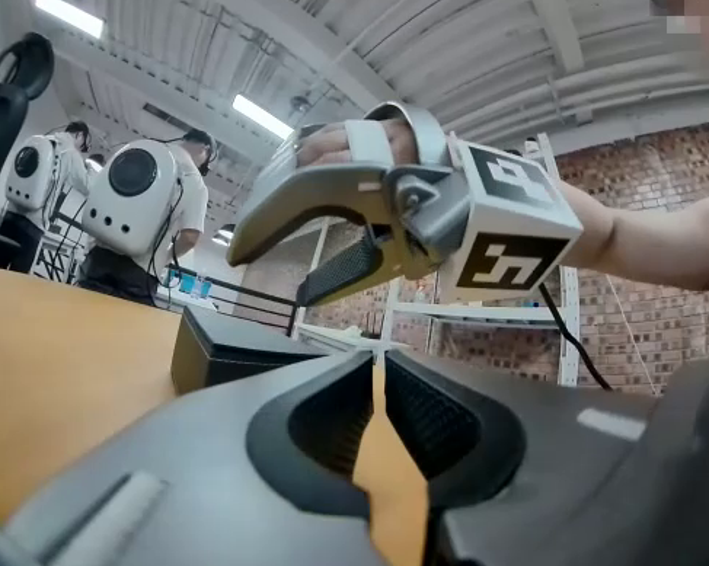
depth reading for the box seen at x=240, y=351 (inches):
7.2
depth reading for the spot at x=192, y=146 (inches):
32.8
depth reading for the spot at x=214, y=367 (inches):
6.4
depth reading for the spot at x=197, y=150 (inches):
33.5
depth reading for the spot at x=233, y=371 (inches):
6.8
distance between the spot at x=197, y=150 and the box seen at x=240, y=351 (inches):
46.8
